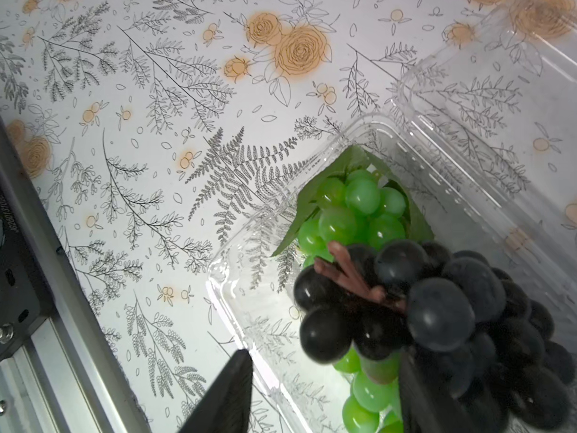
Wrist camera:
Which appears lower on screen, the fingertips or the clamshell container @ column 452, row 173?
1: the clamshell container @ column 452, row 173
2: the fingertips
2
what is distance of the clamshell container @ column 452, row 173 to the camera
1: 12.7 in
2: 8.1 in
2
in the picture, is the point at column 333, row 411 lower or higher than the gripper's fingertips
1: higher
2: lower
2
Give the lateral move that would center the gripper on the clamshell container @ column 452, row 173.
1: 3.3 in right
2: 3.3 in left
1
